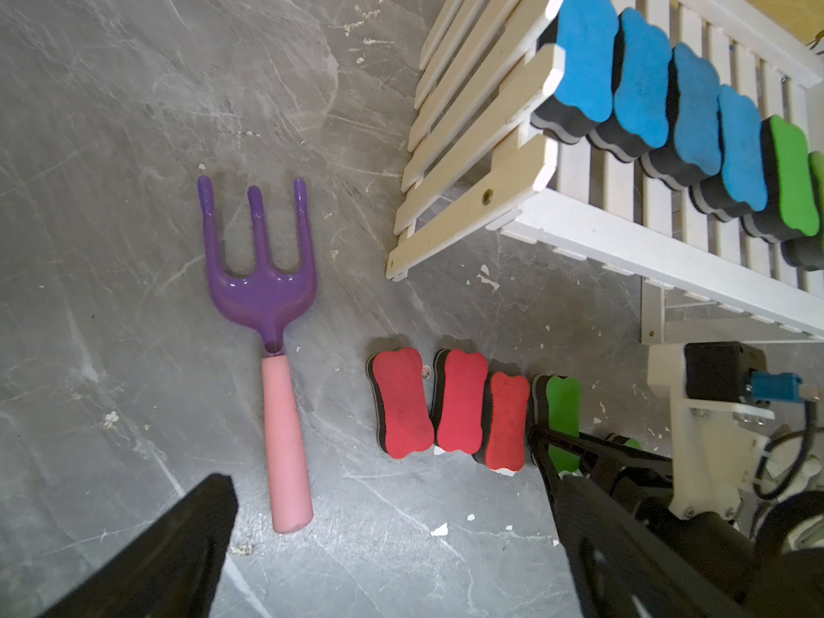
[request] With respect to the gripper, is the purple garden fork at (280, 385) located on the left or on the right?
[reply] Left.
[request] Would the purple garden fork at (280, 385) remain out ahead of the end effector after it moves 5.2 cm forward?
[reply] Yes.
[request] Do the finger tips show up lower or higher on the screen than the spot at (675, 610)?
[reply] Higher.
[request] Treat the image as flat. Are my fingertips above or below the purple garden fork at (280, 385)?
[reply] Below.
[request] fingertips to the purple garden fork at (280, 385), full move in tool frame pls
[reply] 7.2 cm left, 6.1 cm down, 11.6 cm forward.
